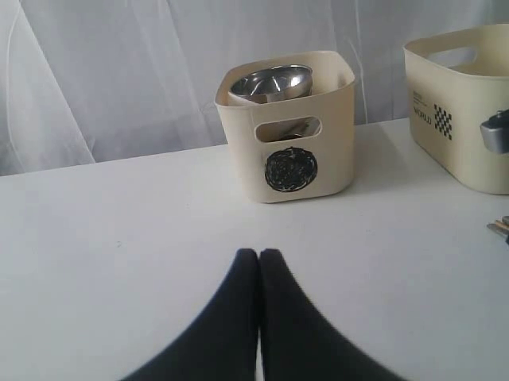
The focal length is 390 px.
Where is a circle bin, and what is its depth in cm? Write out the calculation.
Position in the image: (306, 167)
Edges: (227, 138), (353, 117)
Size in pixels = √((353 - 227)² + (138 - 117)²) = 128 px
Actual size ≈ 15.6 cm
Depth = focal length × actual size / size in pixels = 390 × 15.6 / 128 = 47.5 cm
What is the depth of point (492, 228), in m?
0.404
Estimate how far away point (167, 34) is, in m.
0.724
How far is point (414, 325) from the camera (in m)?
0.317
